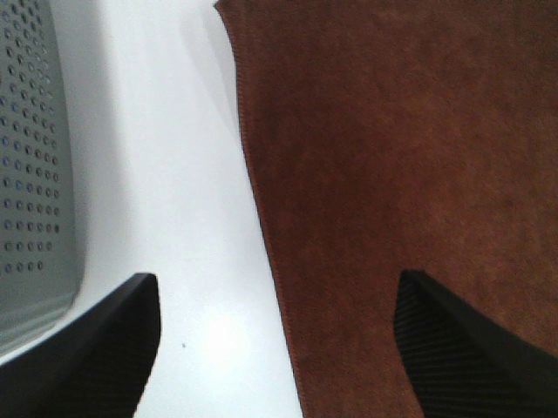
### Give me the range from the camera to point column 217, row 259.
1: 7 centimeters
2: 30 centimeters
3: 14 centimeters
2

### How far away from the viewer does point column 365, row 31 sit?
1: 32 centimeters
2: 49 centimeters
1

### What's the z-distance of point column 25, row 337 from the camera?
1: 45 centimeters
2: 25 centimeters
2

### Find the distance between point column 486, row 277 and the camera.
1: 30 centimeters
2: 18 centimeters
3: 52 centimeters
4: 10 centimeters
1

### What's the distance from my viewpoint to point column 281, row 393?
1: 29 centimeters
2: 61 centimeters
1

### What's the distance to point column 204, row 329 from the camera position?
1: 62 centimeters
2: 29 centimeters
2

